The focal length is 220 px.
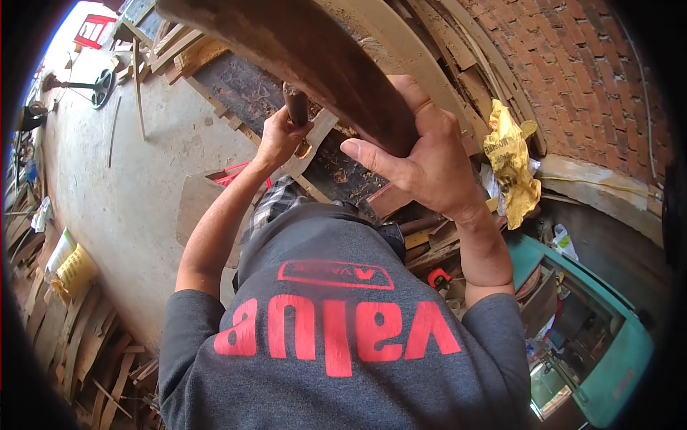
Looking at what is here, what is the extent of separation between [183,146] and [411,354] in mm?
1458

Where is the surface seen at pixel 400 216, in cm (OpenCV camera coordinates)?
(16.1, 0.2, 61.2)

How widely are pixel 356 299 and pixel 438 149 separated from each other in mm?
145

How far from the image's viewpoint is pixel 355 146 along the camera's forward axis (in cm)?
17.0

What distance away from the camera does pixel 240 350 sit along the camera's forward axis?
144 millimetres

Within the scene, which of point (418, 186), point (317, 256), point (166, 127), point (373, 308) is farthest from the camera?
point (166, 127)

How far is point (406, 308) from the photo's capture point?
0.628ft

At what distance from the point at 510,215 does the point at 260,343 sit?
1460 millimetres

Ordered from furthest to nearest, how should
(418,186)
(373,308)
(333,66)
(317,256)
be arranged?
(317,256) → (373,308) → (418,186) → (333,66)

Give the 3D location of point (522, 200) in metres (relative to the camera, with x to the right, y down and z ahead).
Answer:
(1.159, -0.100, 1.080)

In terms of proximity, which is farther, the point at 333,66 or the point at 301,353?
the point at 301,353

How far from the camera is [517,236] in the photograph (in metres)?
1.328

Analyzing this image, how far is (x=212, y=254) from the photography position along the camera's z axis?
27.9 centimetres

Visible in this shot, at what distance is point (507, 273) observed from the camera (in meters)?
0.238

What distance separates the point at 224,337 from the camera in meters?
0.147

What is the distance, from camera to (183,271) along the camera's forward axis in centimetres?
24.8

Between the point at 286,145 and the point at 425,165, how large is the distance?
0.245 meters

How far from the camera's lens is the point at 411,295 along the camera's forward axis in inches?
7.98

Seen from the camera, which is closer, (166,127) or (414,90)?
(414,90)

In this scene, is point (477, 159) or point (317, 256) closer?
point (317, 256)

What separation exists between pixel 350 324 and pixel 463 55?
1.312m

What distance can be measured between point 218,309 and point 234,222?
0.139 meters

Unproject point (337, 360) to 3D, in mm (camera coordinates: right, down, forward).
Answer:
(-5, 109, 141)
